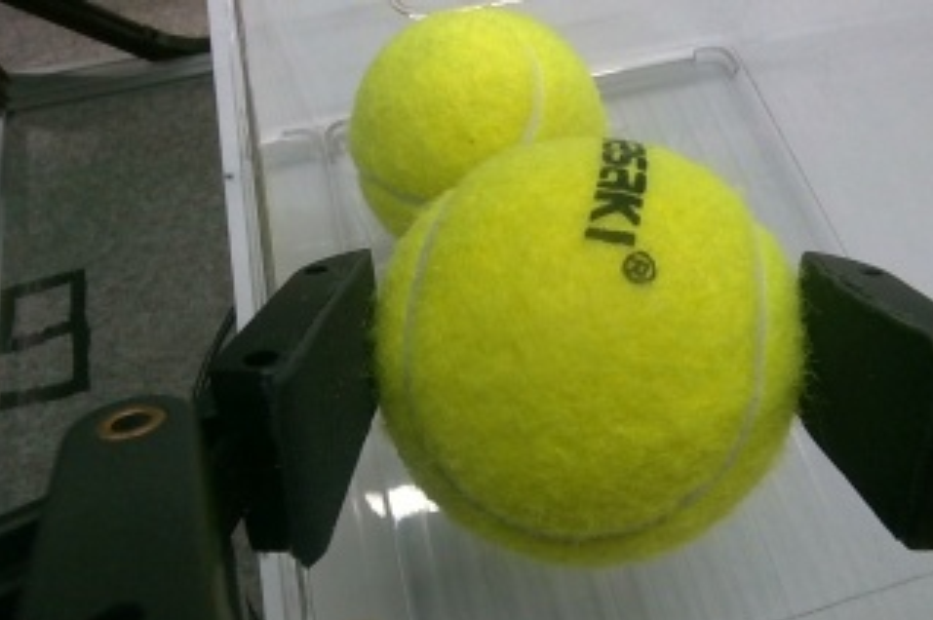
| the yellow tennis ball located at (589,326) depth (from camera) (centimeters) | 8.5 |
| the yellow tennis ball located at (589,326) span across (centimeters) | 6.5 |
